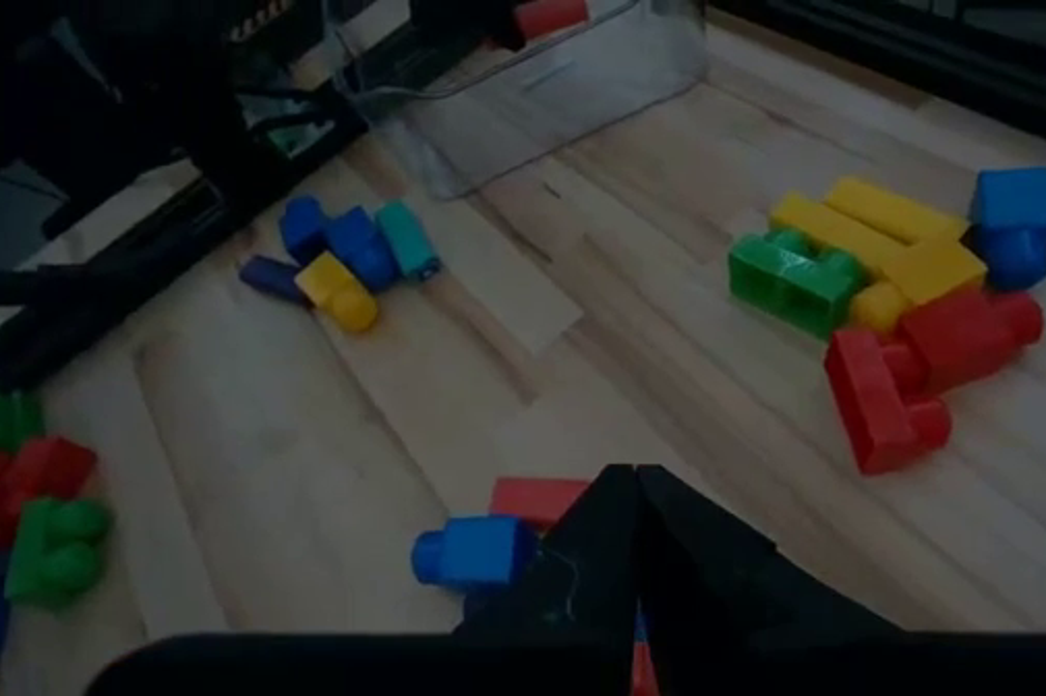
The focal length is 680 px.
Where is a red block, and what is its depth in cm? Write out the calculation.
Pixel: (895, 427)
Edge pixels: (863, 327), (910, 460)
Apparent size = √((910 - 863)² + (460 - 327)²) = 141 px
Actual size ≈ 6.4 cm
Distance from the camera = focal length · actual size / apparent size = 680 · 6.4 / 141 = 30.9 cm
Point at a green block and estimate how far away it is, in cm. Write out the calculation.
Pixel: (54, 572)
Edge pixels: (48, 608), (67, 502)
Apparent size = √((67 - 48)² + (608 - 502)²) = 108 px
Actual size ≈ 6.4 cm
Distance from the camera = focal length · actual size / apparent size = 680 · 6.4 / 108 = 40.3 cm
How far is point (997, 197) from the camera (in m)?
0.33
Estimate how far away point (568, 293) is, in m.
0.43
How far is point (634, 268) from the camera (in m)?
0.42
